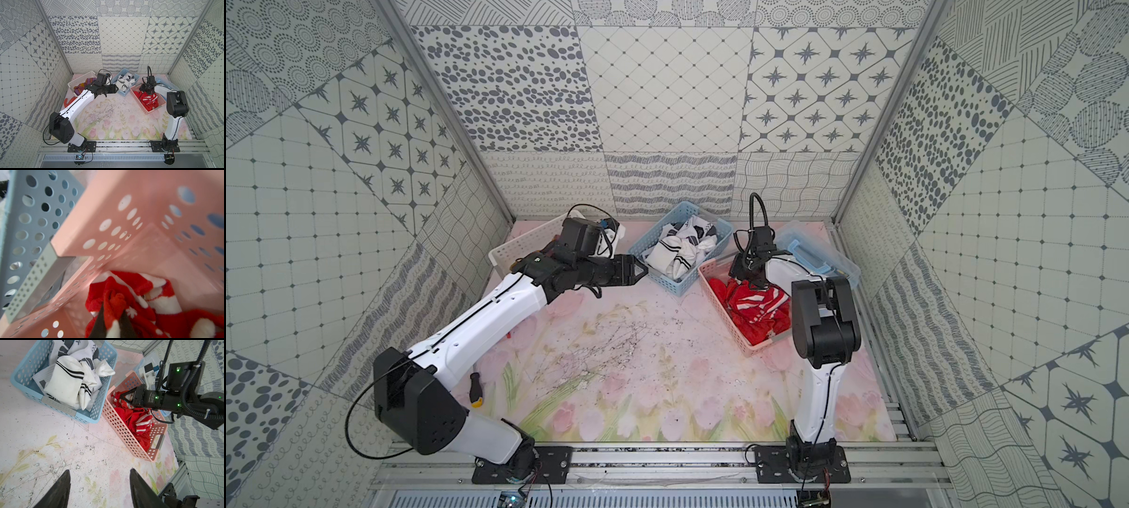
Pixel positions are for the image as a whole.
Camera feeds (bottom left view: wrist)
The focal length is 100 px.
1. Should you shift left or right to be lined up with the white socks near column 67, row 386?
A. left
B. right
A.
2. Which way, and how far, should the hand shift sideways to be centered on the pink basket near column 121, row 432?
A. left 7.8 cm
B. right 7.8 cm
B.
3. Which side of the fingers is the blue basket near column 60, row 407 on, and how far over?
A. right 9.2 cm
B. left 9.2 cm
B.
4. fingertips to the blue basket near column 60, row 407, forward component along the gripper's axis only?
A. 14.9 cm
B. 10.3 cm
A.
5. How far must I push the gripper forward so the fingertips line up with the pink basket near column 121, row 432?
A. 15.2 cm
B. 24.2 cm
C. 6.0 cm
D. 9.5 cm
B.
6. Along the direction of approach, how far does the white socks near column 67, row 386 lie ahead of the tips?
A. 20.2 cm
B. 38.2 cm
A.
